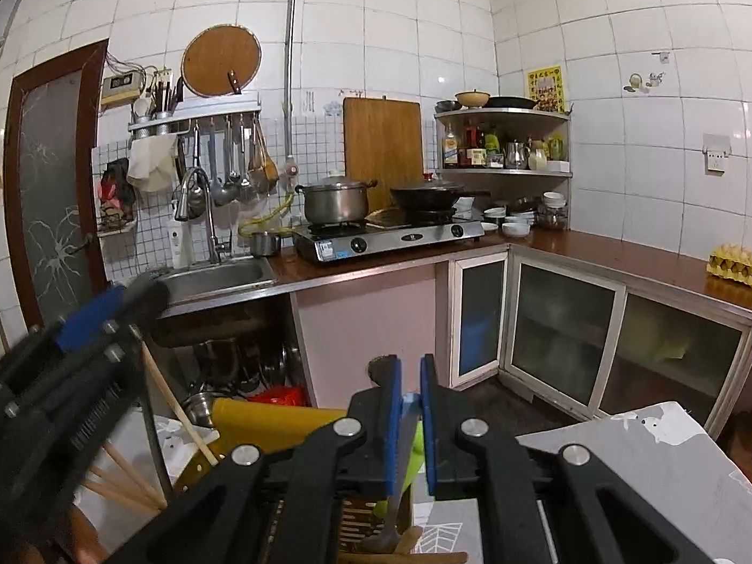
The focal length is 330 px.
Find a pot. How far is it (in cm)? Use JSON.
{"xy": [334, 202], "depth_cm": 114.0}
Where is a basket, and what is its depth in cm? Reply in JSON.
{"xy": [267, 420], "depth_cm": 17.4}
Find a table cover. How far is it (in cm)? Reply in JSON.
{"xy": [649, 466], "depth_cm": 25.4}
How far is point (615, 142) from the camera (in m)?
1.33
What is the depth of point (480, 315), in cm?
140.6
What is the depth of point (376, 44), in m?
1.42
